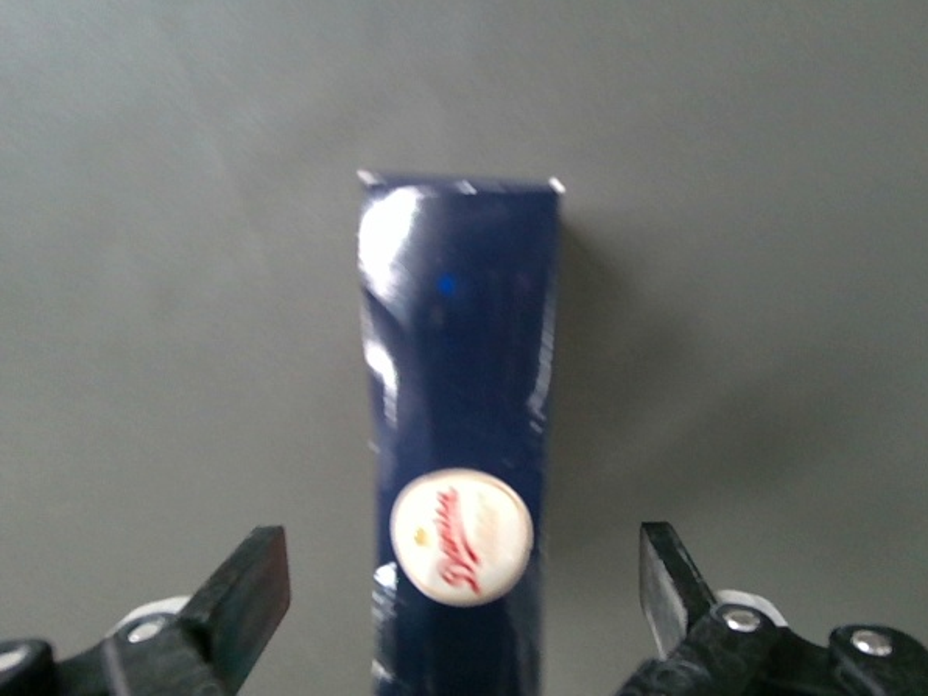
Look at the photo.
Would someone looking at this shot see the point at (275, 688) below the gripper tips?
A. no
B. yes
B. yes
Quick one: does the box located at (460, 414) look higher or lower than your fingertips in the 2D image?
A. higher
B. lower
A. higher
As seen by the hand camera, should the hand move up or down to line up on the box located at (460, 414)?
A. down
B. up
B. up
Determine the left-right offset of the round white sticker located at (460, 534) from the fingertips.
Right by 0.2 centimeters
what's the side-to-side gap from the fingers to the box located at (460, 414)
Right by 0.2 centimeters
